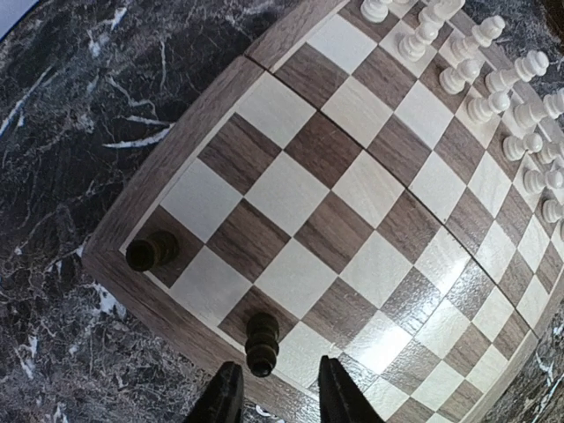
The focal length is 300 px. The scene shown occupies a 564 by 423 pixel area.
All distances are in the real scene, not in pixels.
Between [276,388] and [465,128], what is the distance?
18.6cm

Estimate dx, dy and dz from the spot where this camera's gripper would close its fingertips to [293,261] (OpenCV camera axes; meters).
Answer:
(0.007, -0.030, 0.055)

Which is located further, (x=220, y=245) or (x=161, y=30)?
(x=161, y=30)

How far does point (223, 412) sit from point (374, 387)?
4.81 inches

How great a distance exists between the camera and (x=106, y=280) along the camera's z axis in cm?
14.2

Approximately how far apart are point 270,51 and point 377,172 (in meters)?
0.085

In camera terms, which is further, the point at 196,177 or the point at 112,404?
the point at 112,404

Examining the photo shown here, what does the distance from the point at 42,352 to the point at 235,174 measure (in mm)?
198

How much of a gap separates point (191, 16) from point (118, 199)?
13.0cm

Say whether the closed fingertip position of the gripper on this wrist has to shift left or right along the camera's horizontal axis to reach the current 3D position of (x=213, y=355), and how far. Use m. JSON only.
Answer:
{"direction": "left", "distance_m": 0.034}

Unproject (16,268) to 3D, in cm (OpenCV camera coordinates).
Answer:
(-18.8, 4.1, 16.2)

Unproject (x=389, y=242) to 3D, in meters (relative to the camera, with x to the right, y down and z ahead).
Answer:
(0.059, 0.016, 0.149)

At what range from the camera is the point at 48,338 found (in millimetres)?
163

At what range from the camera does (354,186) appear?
0.148 m

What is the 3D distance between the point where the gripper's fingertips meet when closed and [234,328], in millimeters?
58

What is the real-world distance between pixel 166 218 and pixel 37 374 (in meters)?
0.182

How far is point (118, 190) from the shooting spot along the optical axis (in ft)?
0.547

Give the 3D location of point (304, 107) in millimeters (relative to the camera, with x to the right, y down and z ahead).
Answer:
(15, -53, 147)

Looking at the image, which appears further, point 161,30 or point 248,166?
point 161,30

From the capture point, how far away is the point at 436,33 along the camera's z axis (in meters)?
0.125

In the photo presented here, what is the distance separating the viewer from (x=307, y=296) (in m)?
0.147

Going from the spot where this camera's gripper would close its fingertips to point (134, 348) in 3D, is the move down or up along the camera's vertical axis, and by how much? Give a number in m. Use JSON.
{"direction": "down", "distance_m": 0.033}

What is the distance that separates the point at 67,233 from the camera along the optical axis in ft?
0.541

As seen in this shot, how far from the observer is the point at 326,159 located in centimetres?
14.7

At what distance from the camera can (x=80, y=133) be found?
0.165 meters
